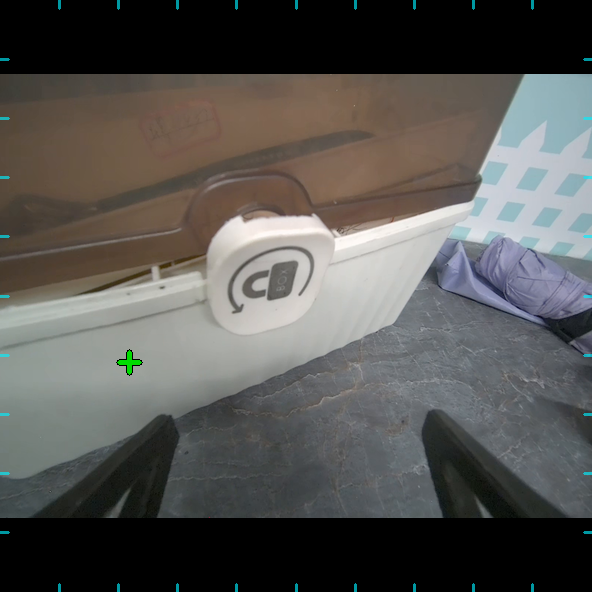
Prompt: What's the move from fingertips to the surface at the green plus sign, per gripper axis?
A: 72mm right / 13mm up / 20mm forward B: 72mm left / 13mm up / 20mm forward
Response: B

